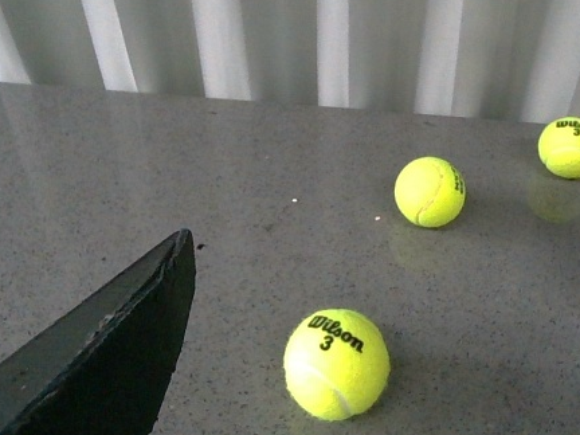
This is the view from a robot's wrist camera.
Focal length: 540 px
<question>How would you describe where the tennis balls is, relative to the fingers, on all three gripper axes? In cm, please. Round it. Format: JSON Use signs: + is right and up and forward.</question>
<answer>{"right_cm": -2, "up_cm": -21, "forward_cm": 14}</answer>
